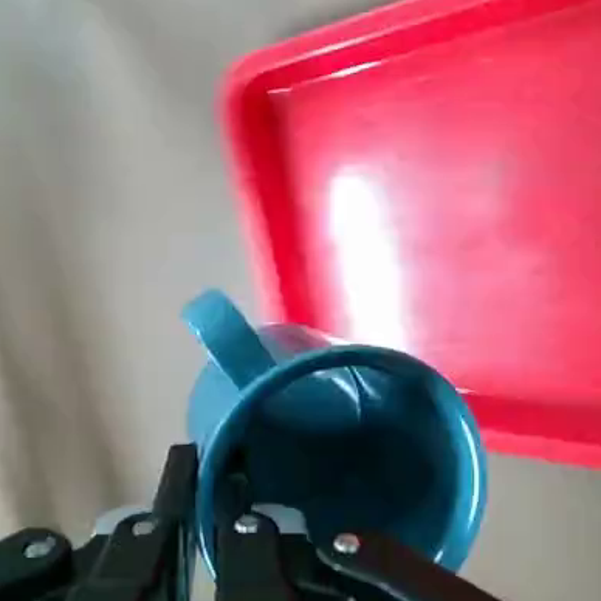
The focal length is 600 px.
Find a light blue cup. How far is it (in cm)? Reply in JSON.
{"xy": [357, 437], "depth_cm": 17.6}
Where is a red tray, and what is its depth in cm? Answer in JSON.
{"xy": [487, 166], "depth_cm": 33.4}
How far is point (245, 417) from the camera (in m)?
0.132
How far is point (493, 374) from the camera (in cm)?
36.8
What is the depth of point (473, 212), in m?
0.347
